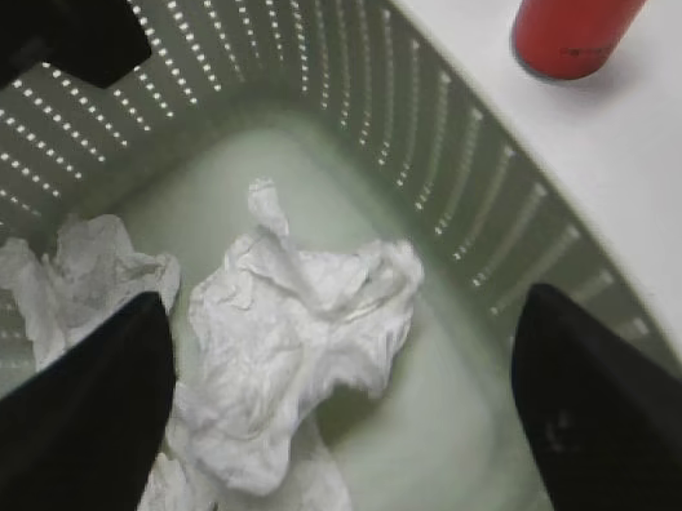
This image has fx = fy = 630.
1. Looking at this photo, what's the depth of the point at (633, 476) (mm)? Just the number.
80
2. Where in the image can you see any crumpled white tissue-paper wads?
(287, 350)
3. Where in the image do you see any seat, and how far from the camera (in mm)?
seat not found
